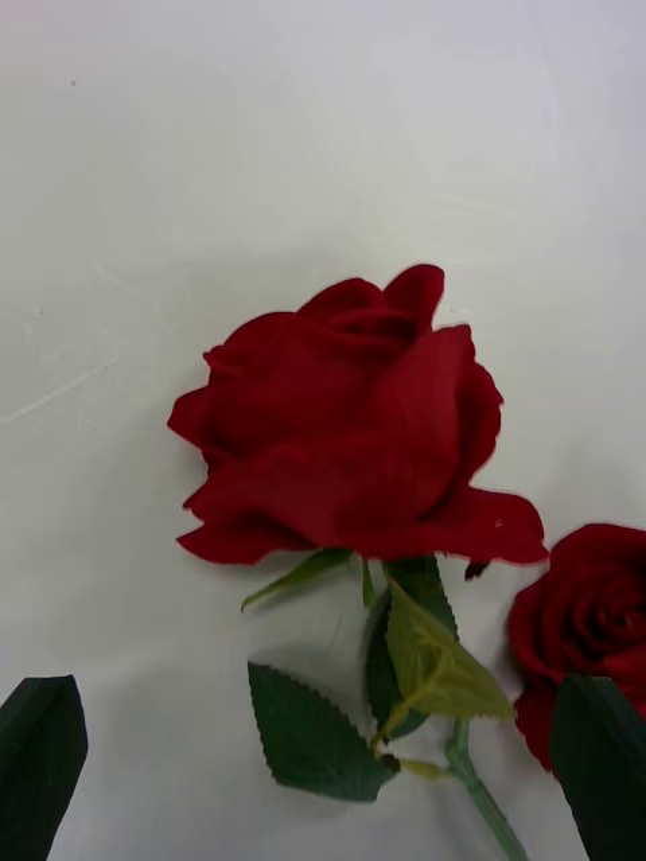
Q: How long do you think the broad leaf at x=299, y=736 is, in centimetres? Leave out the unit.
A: 4.8
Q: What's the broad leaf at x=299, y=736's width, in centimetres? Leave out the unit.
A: 2.4
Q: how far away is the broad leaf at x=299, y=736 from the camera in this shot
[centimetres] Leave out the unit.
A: 14.6
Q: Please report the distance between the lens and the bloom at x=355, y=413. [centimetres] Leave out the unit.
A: 11.0
